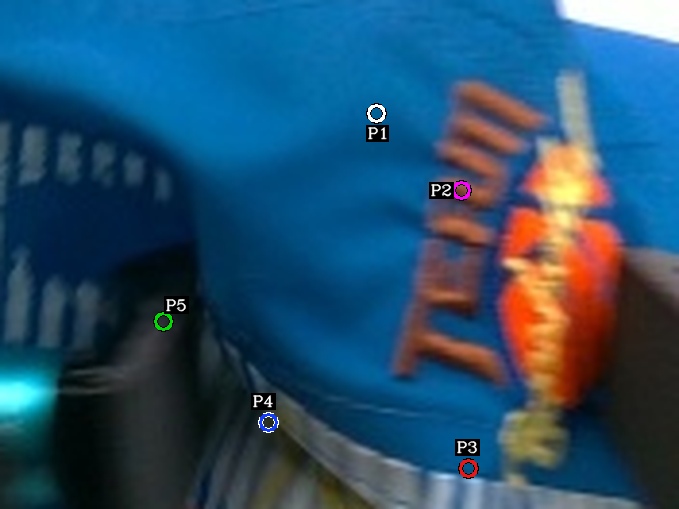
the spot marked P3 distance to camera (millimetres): 104
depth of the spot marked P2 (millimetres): 102
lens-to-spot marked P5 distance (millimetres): 97
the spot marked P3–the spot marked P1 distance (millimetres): 45
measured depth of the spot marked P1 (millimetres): 97
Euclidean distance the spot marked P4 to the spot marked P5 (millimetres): 27
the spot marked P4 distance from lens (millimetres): 116
